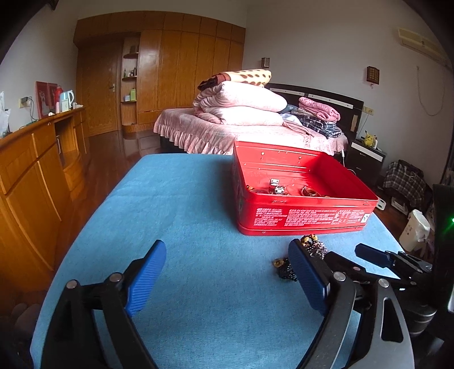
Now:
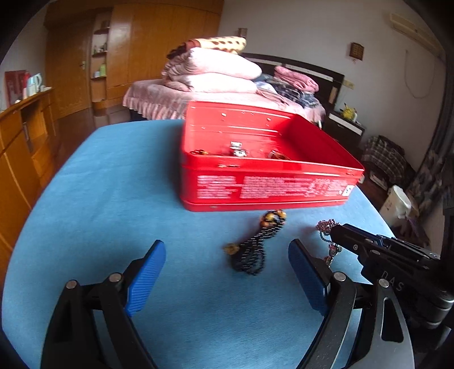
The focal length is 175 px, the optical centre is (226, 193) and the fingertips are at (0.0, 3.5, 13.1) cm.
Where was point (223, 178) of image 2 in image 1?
[273, 211]
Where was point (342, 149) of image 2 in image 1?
[360, 183]
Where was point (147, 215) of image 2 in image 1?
[210, 237]
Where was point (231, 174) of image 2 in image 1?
[279, 207]
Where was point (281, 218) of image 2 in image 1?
[313, 241]
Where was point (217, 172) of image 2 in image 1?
[270, 205]
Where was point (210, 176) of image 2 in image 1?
[265, 208]
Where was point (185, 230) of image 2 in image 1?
[242, 249]
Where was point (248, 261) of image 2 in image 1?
[291, 271]
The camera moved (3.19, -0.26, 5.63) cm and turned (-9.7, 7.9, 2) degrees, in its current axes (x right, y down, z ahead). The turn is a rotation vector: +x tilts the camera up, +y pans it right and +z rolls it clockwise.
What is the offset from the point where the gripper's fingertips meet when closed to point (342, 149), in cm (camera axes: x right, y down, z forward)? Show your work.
In image 1: (360, 183)
Lens distortion: too large to triangulate
Depth: about 23.6 cm
Right of the camera: about 19.0 cm
Down from the camera: about -7.3 cm
Offset = (right, down, depth) - fingertips = (19.0, -7.3, 23.6) - (0.0, 3.5, 13.1) = (19.0, -10.8, 10.5) cm
Would closing now pinch that exact spot? no
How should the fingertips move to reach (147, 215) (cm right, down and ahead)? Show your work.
In image 1: (210, 237)
Lens distortion: too large to triangulate
Depth: about 17.0 cm
Right of the camera: about -8.4 cm
Down from the camera: about 2.3 cm
Offset = (right, down, depth) - fingertips = (-8.4, 2.3, 17.0) - (0.0, 3.5, 13.1) = (-8.4, -1.2, 3.9) cm
Would closing now pinch that exact spot? no
